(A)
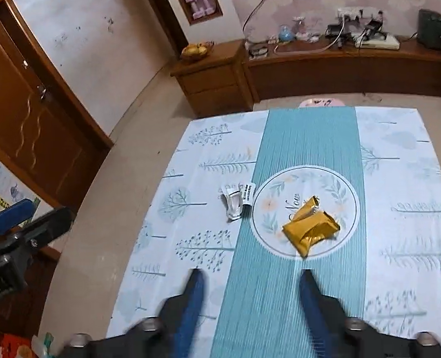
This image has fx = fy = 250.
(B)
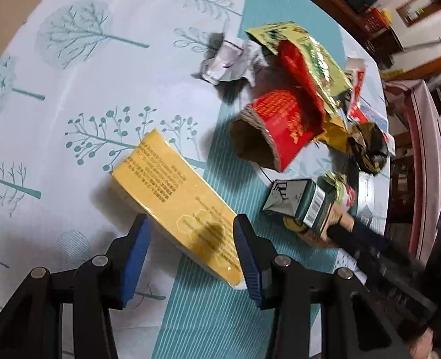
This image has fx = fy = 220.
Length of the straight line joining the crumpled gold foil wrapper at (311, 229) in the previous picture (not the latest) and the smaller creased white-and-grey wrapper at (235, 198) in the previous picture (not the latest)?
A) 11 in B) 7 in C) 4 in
B

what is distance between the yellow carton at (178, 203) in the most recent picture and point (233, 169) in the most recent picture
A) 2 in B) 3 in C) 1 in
B

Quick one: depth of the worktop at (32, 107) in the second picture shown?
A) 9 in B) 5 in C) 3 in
B

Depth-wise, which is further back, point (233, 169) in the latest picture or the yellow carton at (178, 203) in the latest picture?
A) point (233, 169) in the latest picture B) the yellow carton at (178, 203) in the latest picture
A

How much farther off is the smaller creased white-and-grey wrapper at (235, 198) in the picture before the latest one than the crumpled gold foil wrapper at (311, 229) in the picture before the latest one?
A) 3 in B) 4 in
B

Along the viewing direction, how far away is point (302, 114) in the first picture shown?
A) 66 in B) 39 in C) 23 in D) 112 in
C

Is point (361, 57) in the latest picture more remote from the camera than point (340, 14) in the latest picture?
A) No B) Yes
A

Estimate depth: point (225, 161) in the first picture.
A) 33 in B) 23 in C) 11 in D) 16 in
B

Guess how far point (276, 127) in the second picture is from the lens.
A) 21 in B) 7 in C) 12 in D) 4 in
B

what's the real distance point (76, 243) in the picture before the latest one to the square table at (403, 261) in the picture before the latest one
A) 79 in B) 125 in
A

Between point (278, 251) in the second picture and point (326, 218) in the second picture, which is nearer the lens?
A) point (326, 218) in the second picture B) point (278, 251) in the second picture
A

